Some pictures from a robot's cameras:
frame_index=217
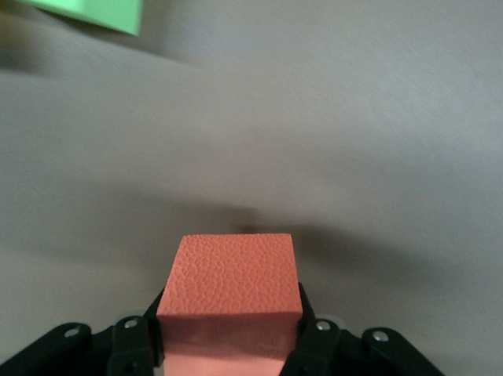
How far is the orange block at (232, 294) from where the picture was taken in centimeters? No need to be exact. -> 12 cm
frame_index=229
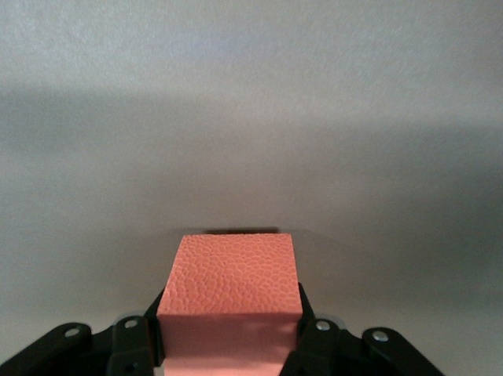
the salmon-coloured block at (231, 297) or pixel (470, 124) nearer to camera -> the salmon-coloured block at (231, 297)
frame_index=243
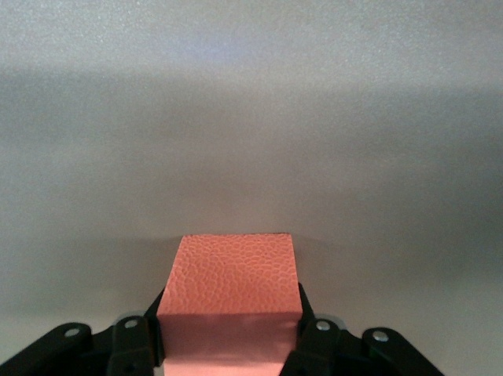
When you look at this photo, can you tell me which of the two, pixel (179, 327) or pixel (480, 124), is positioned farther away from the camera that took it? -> pixel (480, 124)
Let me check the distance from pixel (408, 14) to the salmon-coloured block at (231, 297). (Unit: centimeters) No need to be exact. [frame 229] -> 15 cm
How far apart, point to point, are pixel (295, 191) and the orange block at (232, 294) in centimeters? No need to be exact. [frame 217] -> 10 cm
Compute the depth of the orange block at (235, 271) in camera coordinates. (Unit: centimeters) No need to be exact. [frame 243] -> 14 cm
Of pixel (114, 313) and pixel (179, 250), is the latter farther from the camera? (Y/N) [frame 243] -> N
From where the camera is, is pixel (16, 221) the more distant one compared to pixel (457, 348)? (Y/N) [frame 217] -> N
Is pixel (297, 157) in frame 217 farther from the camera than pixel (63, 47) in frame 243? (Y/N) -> Y
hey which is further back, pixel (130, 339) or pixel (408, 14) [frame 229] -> pixel (408, 14)
